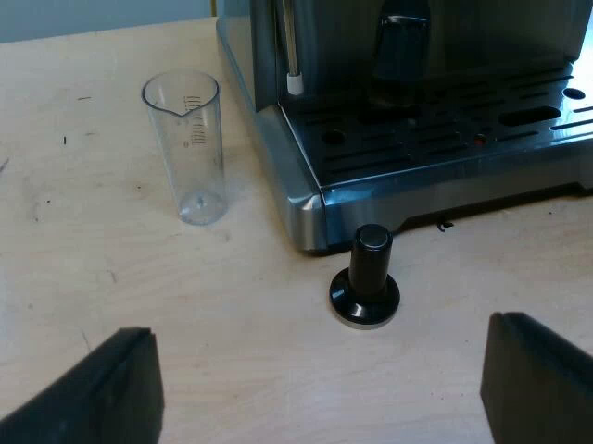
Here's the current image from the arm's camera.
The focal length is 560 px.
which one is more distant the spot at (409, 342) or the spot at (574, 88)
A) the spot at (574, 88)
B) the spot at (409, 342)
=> A)
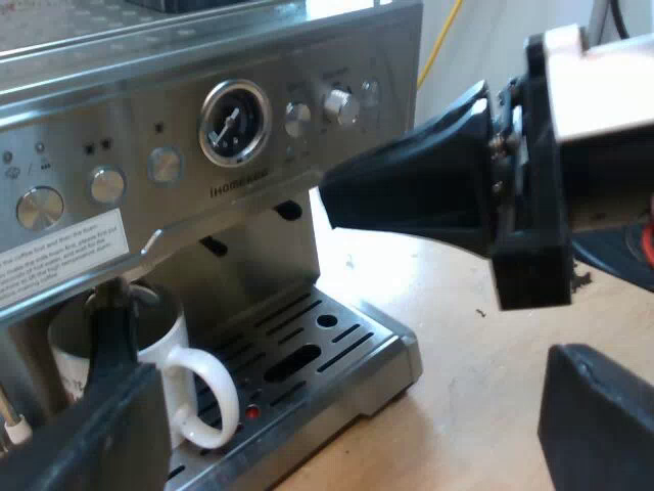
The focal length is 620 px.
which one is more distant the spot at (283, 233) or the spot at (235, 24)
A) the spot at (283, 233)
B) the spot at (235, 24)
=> A)
